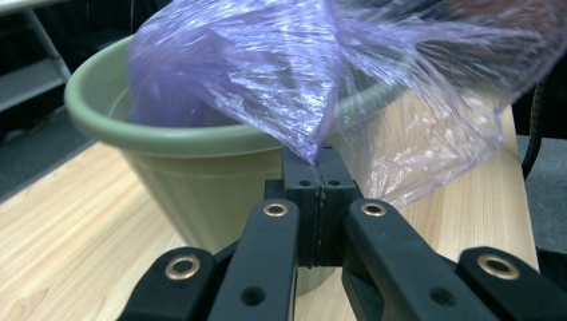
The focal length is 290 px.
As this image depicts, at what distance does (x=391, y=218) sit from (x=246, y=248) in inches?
1.41

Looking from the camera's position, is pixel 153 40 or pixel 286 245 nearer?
pixel 286 245

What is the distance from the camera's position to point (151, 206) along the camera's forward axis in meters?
0.359

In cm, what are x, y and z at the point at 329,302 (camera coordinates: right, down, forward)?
(4.2, 12.6, 25.4)

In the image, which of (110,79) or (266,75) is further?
(110,79)

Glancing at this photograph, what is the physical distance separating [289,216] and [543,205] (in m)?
1.441

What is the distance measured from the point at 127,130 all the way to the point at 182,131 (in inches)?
1.00

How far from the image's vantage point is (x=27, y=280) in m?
0.292

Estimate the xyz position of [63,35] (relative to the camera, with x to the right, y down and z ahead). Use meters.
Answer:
(-1.355, -0.771, 1.778)

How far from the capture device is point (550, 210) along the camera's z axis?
1075mm

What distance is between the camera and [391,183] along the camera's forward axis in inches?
6.19

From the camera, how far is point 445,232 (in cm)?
29.9

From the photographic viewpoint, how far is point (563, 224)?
1027 millimetres

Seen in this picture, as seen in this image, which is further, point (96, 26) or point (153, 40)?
point (96, 26)

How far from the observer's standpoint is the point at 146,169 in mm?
148

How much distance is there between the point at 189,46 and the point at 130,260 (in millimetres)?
251

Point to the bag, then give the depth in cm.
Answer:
(314, 143), 9.8 cm

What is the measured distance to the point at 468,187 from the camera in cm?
34.4
